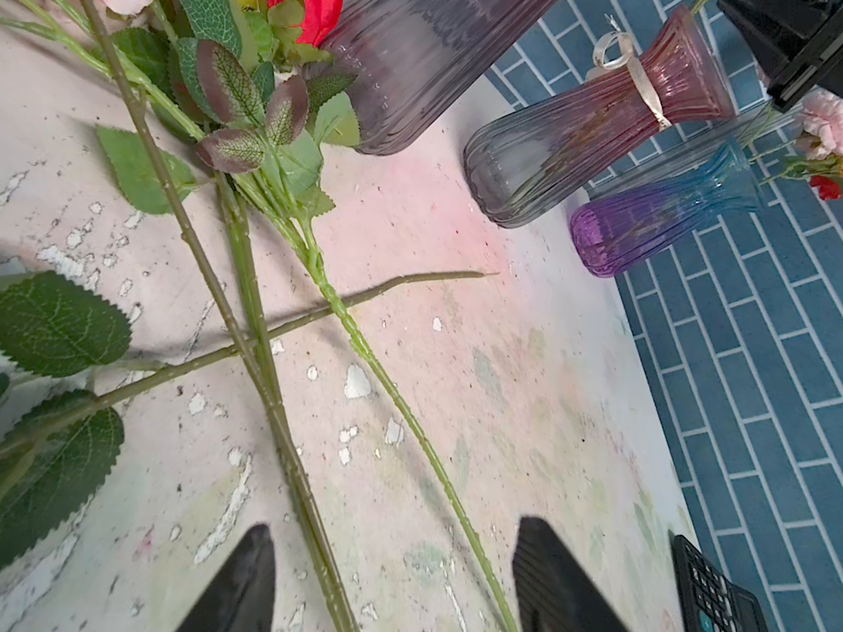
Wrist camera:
### Which fits the blank to make this false, closer to or farther from: 'the vase located at <425, 27> is ___ the camera than the leaf located at <51, 323>'?
(1) farther from (2) closer to
2

### If a cursor that belongs on the vase located at <425, 27> sat on the leaf located at <51, 323> instead, which way would it be off, right or left?
(1) left (2) right
1

### Would 'it's to the right of the leaf located at <51, 323>' be a correct hint for locating the vase located at <425, 27> in this photo?
(1) yes (2) no
1

### A rangefinder aimed at the leaf located at <51, 323> accidentally measured the vase located at <425, 27> instead. Is the resulting reading for the leaf located at <51, 323> too high or too low?
(1) too low (2) too high
2

